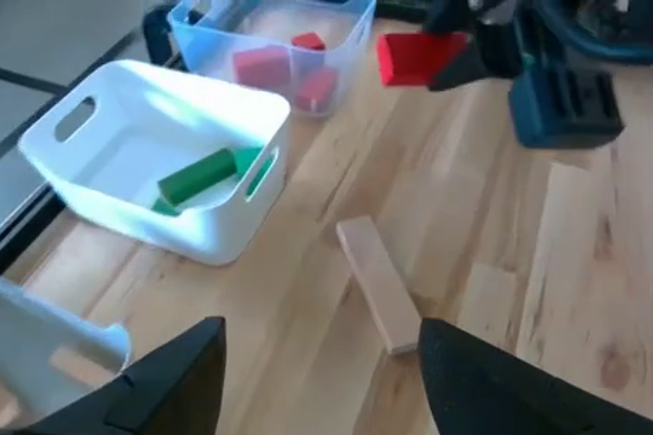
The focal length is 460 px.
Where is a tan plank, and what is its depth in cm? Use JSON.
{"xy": [378, 283], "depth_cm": 35.6}
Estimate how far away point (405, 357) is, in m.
0.333
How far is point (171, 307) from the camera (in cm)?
36.7
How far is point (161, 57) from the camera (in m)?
0.600
